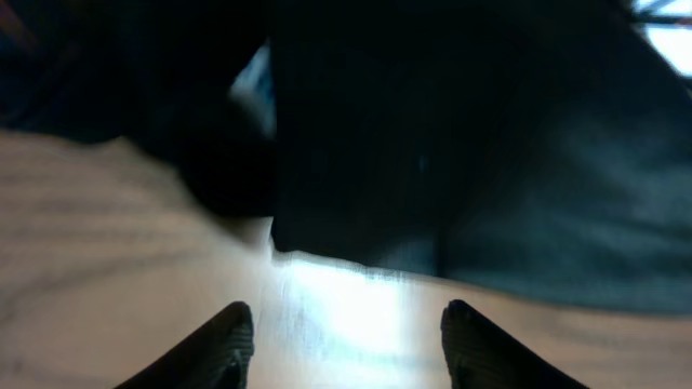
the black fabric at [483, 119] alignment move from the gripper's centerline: 38 mm right, 48 mm up
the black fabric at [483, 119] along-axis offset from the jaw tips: 26 mm
